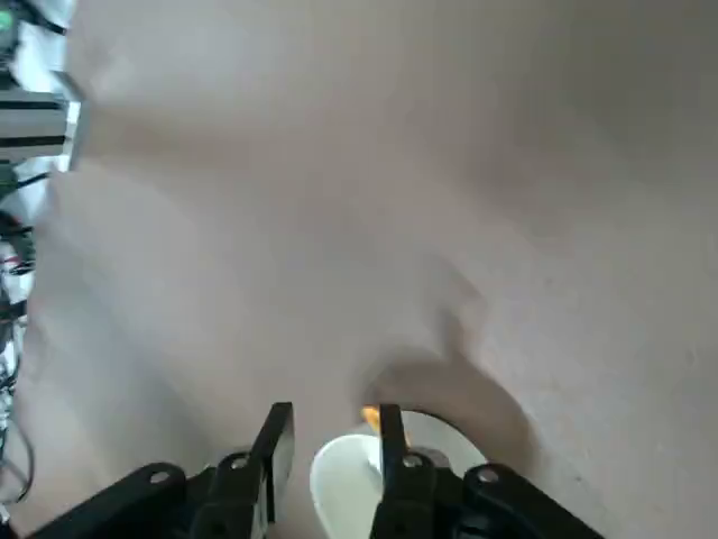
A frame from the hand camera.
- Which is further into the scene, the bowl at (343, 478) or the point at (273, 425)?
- The bowl at (343, 478)
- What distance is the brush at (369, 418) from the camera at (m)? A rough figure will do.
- 0.25 m
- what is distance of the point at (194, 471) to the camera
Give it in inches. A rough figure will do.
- 18 in
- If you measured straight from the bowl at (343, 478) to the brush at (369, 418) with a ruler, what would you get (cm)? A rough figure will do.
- 6 cm
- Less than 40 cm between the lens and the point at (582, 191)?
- Yes
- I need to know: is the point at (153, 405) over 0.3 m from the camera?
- Yes
